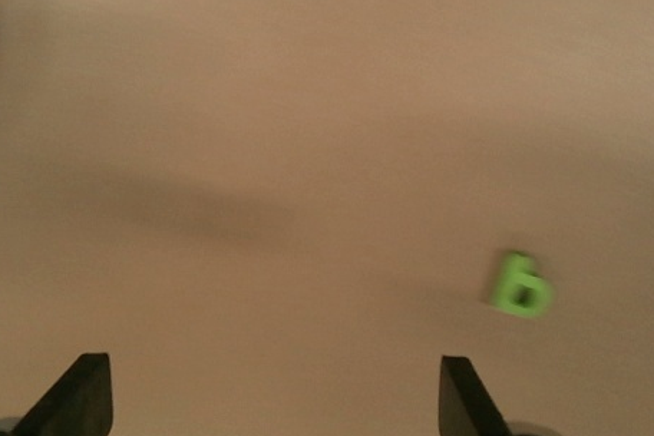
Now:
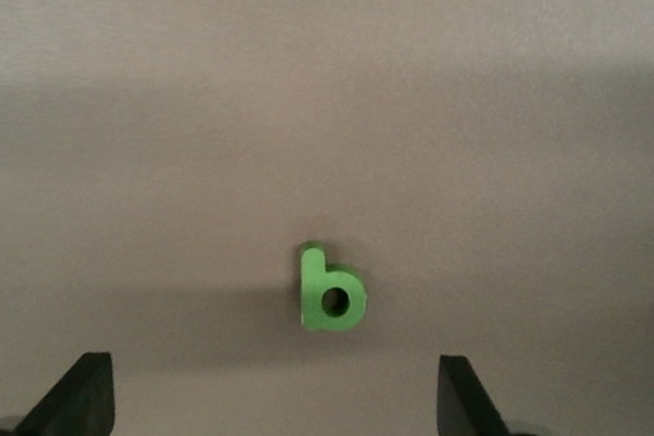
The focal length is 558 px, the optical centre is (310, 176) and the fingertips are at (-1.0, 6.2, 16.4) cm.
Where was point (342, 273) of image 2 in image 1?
[537, 277]
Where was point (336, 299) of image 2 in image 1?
[522, 294]
